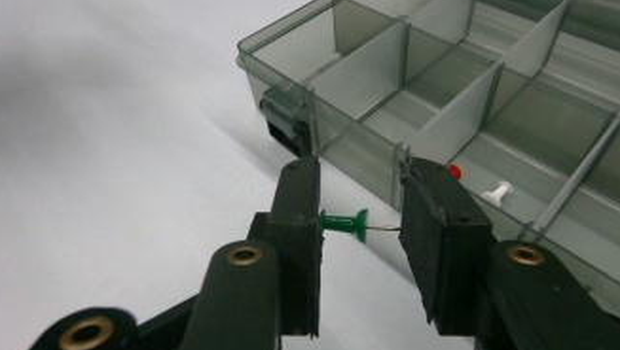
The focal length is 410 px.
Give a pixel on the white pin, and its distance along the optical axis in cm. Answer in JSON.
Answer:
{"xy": [497, 192], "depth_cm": 16.6}

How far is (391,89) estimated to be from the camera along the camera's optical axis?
214 millimetres

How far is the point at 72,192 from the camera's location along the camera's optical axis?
7.90 inches

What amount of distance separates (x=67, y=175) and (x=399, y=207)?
0.16 meters

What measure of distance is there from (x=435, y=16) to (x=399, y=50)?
0.098ft

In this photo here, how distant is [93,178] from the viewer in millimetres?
204

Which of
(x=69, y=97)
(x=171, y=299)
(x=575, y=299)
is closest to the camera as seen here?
(x=575, y=299)

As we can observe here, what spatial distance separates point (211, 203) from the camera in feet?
0.62

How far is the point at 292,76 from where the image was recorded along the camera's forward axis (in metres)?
0.22

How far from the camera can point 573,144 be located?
16.2cm

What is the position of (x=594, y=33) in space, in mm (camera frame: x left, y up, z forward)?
(-137, 68, 190)

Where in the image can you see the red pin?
(454, 171)

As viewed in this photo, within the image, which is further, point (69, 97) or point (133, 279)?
point (69, 97)

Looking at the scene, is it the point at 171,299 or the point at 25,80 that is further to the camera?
the point at 25,80

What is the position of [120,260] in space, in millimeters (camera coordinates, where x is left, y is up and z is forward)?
(78, -35, 175)

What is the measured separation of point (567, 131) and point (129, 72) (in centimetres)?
23.9

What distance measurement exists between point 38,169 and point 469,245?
0.22 metres

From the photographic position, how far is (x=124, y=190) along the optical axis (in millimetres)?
198

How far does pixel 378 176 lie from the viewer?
16.5cm
